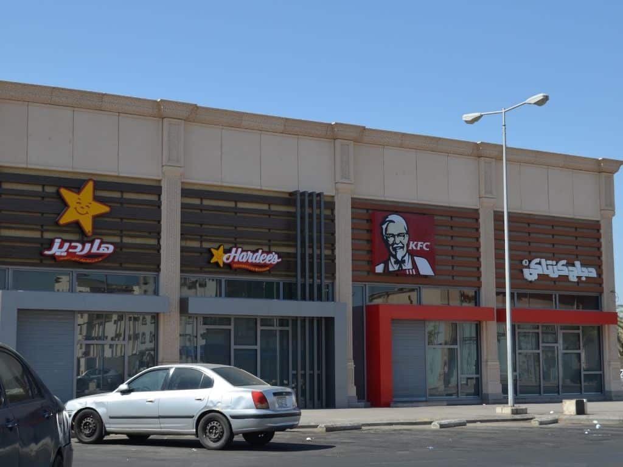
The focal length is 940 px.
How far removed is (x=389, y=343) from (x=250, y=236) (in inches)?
224

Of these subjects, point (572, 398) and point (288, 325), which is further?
point (572, 398)

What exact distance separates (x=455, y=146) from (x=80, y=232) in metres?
13.7

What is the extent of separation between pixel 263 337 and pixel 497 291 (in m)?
9.47

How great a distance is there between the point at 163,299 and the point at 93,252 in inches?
92.3

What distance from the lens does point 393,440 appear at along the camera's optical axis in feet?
60.6

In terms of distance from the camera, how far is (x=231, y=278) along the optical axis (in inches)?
1120

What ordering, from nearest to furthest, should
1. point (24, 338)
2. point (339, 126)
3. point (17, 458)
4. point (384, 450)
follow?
point (17, 458)
point (384, 450)
point (24, 338)
point (339, 126)

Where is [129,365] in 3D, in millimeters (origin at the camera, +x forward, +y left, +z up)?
(26703, 5160, -3742)

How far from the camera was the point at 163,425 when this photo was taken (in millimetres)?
16984

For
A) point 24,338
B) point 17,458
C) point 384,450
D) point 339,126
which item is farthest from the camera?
point 339,126

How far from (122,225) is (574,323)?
17.3m

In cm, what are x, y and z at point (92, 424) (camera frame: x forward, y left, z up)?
(1761, 410, -359)

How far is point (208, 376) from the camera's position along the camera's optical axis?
17.0 meters

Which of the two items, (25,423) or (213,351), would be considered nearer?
(25,423)

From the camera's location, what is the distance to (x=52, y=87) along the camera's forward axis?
1033 inches

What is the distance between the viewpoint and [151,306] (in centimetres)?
2639

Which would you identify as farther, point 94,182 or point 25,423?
point 94,182

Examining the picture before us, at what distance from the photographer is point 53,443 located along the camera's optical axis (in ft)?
24.9

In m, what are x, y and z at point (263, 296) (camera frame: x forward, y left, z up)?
(28.88, 1.47, -1.93)

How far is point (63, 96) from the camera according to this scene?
86.7 ft

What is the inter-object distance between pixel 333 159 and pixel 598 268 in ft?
40.9

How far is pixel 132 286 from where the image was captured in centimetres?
2688
